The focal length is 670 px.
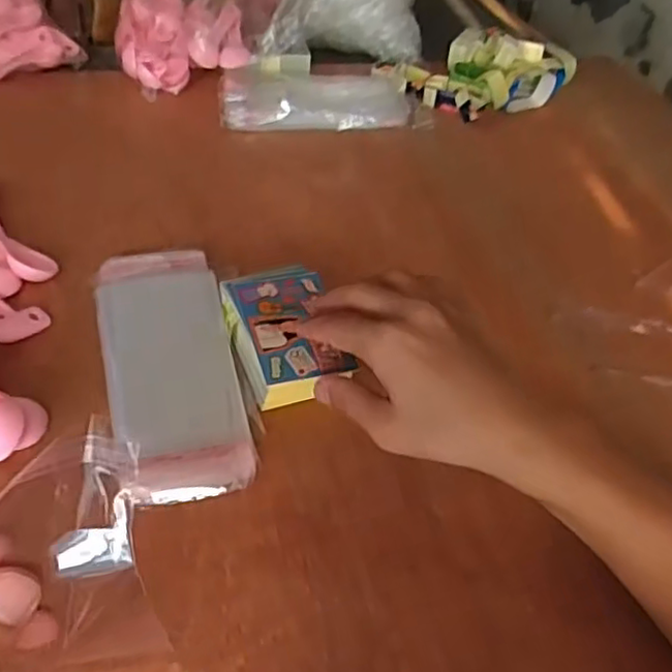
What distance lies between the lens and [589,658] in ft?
1.12

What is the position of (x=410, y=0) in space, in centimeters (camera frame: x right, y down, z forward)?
(9.8, -44.0, 88.1)

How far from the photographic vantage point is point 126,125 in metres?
0.73

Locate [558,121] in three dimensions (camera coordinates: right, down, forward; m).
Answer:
(0.272, -0.262, 0.820)

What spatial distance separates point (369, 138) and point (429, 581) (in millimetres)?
515

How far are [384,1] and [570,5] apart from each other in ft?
4.81

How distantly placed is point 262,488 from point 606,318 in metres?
0.32

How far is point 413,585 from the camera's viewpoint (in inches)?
14.24

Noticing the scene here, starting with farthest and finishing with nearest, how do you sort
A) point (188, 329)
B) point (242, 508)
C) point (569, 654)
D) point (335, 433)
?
1. point (188, 329)
2. point (335, 433)
3. point (242, 508)
4. point (569, 654)

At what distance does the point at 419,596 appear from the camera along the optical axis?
357 millimetres

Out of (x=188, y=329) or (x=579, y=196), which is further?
(x=579, y=196)

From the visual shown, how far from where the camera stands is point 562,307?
21.01 inches

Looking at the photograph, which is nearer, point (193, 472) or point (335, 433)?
point (193, 472)

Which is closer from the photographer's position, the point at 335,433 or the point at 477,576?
the point at 477,576

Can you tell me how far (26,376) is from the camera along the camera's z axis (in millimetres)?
444

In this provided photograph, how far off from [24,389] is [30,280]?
11.5 centimetres

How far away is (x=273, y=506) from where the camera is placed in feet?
1.29

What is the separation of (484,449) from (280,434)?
141 millimetres

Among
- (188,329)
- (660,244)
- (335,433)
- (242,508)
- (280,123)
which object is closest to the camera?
(242,508)

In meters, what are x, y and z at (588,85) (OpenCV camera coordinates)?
(0.328, -0.326, 0.872)

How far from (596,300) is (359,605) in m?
0.35

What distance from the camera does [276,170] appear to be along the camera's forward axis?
678 millimetres

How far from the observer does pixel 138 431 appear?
1.338ft
